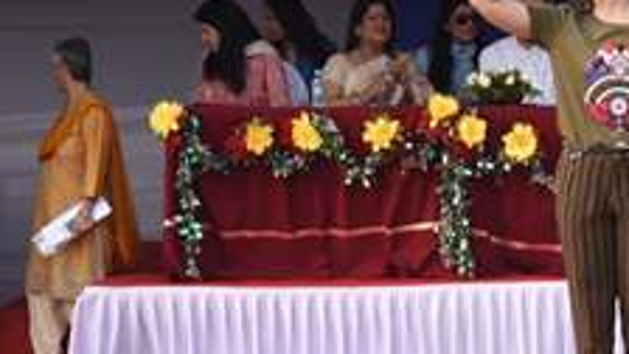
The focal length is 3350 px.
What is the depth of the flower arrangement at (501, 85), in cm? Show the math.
Opposite edges: (463, 92), (540, 92)
Real size ≈ 31.6 cm
Size in the image = 540 − 463 = 77 px
Depth = focal length × real size / size in the image = 3350 × 31.6 / 77 = 1374.8 cm
